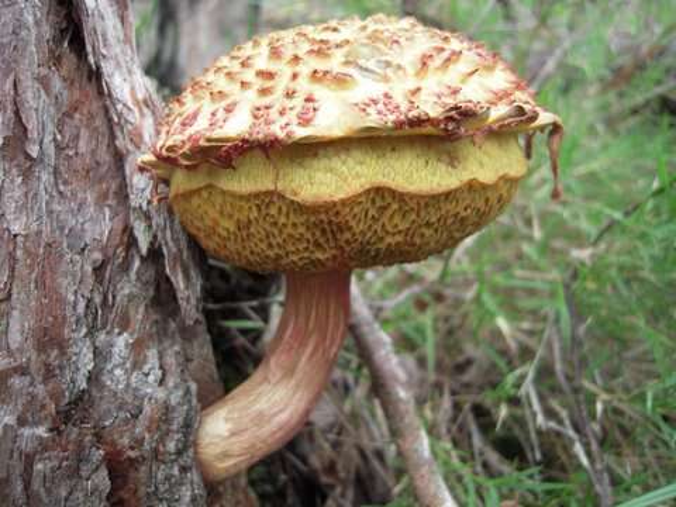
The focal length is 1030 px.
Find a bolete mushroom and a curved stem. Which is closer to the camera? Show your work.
Bolete mushroom: pixel (334, 185), depth ≈ 20.8 cm
Curved stem: pixel (278, 378), depth ≈ 25.9 cm
Depths: 20.8 < 25.9
Closer: bolete mushroom
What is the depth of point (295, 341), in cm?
26.0
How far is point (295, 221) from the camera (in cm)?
21.5
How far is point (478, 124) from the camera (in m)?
0.216
